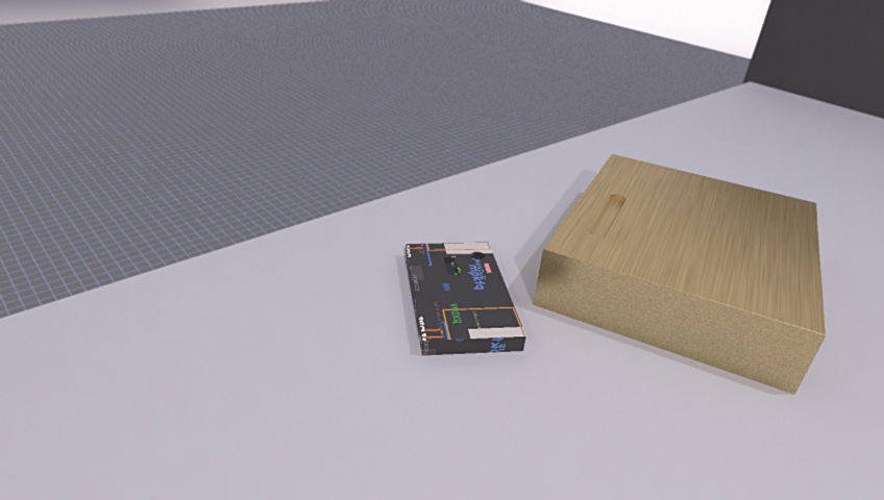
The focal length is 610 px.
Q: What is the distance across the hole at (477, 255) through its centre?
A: 0.5 in
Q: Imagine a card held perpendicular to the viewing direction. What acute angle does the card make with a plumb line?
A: 32 degrees
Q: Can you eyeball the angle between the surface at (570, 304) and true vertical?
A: 0 degrees
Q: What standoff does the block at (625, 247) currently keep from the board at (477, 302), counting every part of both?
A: 0.8 in
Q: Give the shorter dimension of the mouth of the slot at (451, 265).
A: 0.4 in
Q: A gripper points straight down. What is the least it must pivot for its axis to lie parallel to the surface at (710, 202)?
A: 90 degrees
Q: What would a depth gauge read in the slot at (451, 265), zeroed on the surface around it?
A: 0.2 in
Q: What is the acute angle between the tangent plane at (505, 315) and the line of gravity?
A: 90 degrees
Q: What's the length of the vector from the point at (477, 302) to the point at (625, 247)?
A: 4.6 in
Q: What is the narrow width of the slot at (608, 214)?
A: 0.6 in
